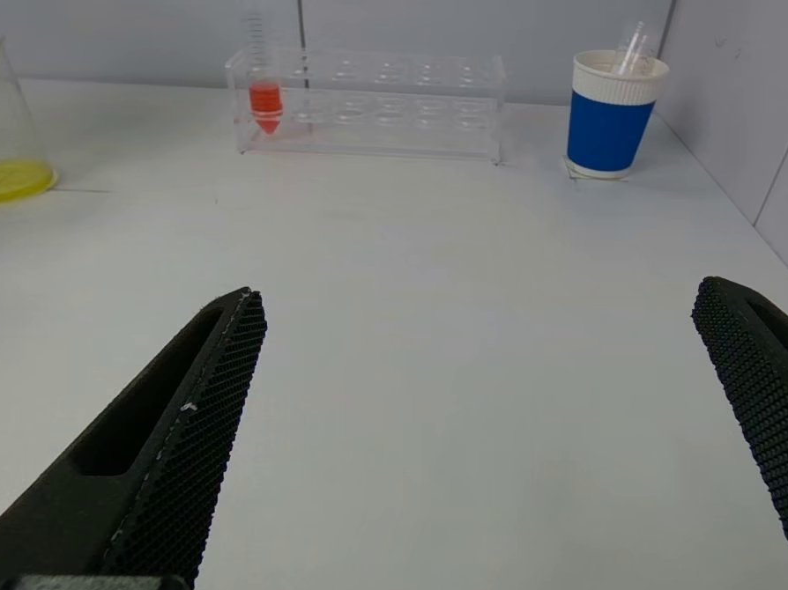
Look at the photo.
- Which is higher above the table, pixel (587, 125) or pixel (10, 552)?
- pixel (10, 552)
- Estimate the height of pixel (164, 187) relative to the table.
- 0.000 m
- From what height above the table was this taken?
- 0.212 m
